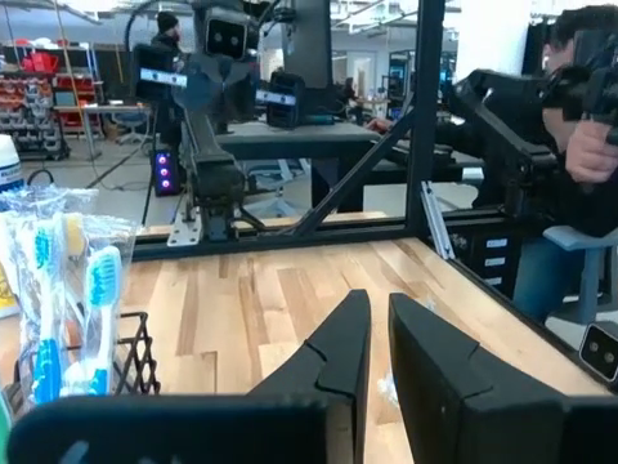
sideways offset the blue-bristled toothbrush @ (48, 249) vs gripper

168 millimetres left or so.

How far is the blue-bristled toothbrush @ (48, 249) from where the picture was taken?

About 223 millimetres.

